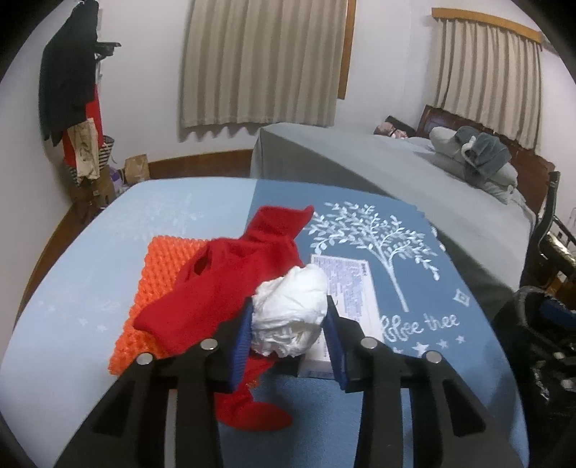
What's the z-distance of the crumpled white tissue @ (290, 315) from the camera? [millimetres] Around 97 mm.
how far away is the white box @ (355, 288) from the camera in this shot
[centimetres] Around 17.0 cm.
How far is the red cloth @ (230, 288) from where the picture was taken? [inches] Around 4.4 in.
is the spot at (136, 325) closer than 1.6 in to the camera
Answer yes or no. No.
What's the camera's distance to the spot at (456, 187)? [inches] Around 33.6 in.
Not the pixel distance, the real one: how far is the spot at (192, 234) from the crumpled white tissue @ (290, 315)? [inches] Around 8.0 in.
